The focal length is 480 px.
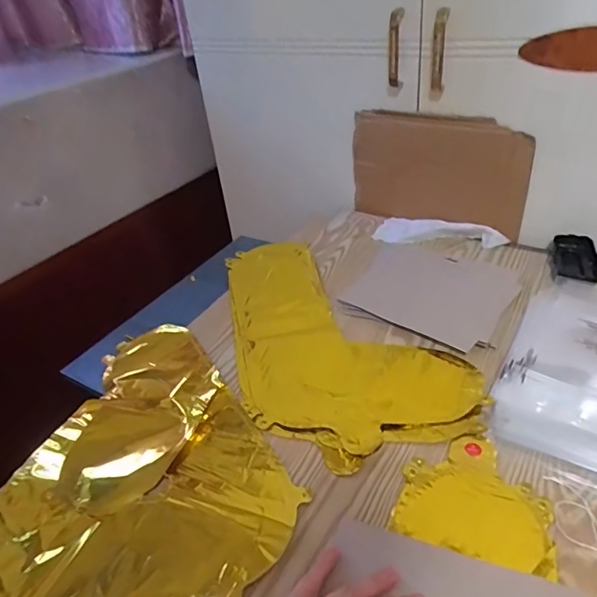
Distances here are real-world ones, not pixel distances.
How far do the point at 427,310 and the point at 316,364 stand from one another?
16.9cm

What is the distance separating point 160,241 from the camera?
107.7 cm

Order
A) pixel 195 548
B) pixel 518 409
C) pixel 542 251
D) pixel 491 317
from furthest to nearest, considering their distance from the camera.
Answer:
1. pixel 542 251
2. pixel 491 317
3. pixel 518 409
4. pixel 195 548

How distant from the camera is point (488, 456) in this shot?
1.498 feet

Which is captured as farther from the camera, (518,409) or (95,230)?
(95,230)

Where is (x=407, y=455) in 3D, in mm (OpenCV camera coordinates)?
(105, 152, 467)

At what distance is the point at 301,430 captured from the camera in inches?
19.89

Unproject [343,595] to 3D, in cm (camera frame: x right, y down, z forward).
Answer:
(3.3, 21.9, 35.6)

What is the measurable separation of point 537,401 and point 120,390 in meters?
0.47

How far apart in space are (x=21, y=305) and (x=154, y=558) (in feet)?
2.13

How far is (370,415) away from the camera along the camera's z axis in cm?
50.4

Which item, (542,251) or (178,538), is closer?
(178,538)

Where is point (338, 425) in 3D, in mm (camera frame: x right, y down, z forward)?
(41, 132, 499)

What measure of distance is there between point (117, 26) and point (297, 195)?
2.042 ft

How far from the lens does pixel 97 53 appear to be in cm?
126.1

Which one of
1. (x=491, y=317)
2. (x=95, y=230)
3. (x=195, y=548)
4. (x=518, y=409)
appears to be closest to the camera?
(x=195, y=548)

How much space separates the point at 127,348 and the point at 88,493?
23.9cm

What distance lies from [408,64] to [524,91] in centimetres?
17.6

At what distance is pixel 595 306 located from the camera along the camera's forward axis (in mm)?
593

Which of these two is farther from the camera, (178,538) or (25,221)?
(25,221)

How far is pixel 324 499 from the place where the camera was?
43.9 cm

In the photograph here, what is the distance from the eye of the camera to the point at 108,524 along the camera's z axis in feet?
1.43

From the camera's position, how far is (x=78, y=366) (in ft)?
2.16
